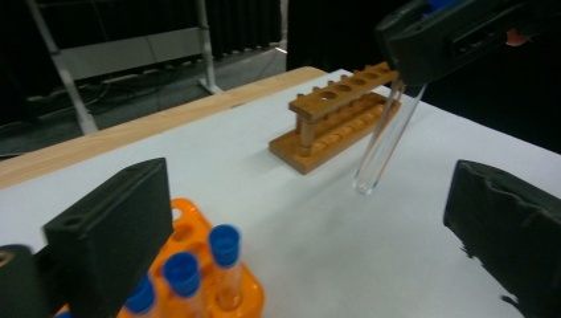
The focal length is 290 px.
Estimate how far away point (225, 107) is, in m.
0.521
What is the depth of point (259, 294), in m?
0.189
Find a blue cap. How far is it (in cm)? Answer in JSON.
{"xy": [225, 235], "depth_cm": 14.4}
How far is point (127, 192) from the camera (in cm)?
6.7
